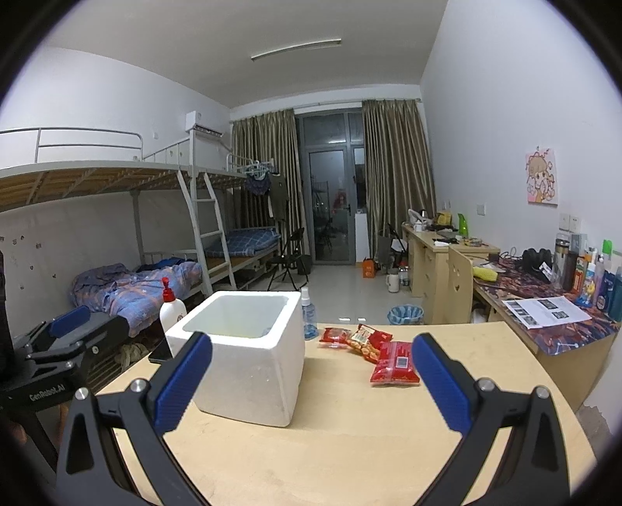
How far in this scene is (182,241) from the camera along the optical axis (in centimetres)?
287.2

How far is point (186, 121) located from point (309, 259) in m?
2.90

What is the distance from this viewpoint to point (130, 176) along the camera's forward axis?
4.656ft

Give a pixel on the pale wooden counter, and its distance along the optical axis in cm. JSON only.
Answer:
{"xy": [350, 448], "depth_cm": 25.8}

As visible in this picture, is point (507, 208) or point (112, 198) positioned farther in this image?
point (112, 198)

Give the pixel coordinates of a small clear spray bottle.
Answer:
[308, 313]

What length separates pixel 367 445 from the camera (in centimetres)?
25.8

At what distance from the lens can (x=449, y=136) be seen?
2.16 meters

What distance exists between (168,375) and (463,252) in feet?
5.98

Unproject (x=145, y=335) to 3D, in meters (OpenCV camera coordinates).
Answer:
(-1.372, 0.578, 1.551)

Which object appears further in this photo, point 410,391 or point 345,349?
point 345,349

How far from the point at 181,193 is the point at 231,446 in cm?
328.1

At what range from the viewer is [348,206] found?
379.3cm

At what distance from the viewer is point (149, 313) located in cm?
120.8

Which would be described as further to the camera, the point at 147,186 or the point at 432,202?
the point at 432,202

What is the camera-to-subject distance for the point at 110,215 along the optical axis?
1.75 m

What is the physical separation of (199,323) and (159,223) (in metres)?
2.77

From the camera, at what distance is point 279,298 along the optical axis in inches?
16.47

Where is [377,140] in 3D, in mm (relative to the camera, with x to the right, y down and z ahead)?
(1025, -1932, 3256)
